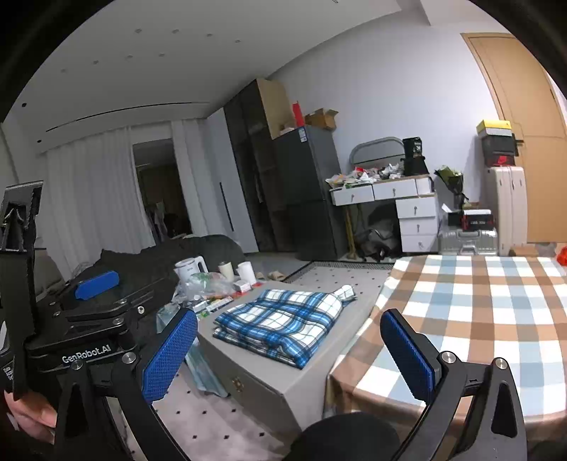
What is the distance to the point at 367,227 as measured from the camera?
6.374 ft

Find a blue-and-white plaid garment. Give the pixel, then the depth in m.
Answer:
[284, 323], 0.419 m

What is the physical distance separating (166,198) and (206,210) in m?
1.046

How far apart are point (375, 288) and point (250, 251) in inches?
76.83

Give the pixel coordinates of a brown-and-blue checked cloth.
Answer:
[478,319]

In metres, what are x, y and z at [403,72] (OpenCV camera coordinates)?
(1.053, -1.587, 1.337)

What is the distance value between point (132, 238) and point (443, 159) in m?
3.390

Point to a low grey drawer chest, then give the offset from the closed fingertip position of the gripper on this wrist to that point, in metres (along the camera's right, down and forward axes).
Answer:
[269,379], offset (-0.035, 0.192, 0.188)

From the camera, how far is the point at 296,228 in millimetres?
2217

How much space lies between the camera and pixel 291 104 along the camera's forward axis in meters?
2.226

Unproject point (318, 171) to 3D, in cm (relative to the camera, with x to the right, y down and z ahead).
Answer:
(24.9, -64.0, 185.1)

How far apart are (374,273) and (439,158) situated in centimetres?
118.2

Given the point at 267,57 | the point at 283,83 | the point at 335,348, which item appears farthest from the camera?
the point at 283,83

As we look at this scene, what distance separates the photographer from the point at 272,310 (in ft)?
1.561

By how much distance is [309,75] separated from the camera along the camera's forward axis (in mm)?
1930

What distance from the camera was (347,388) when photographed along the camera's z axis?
29.1 centimetres

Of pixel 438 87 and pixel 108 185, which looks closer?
pixel 438 87

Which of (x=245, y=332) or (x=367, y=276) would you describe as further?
(x=367, y=276)

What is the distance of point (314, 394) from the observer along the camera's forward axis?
1.072 ft

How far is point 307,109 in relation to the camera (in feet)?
6.968
